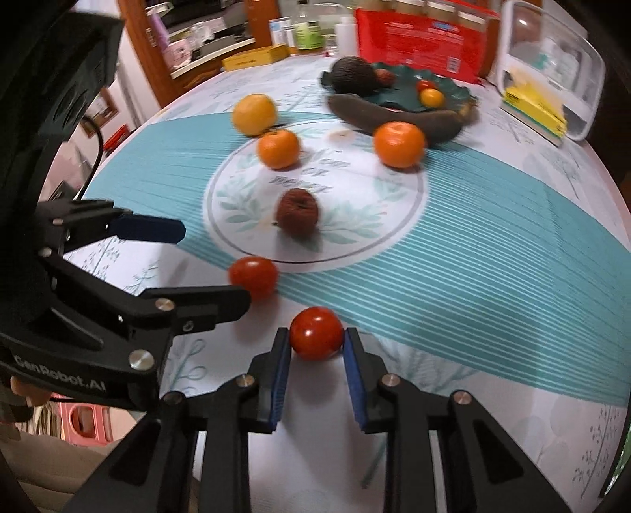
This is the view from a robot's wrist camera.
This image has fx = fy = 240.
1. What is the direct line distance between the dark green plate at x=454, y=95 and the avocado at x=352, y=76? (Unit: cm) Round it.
Straight line: 17 cm.
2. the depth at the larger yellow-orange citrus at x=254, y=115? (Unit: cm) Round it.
It's 21 cm away.
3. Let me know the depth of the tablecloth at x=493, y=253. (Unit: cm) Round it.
It's about 14 cm away.
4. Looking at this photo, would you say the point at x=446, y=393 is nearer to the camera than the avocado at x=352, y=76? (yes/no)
Yes
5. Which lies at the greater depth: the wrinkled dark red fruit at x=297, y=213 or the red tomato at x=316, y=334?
The more distant is the wrinkled dark red fruit.
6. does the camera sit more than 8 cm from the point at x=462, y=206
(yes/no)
Yes
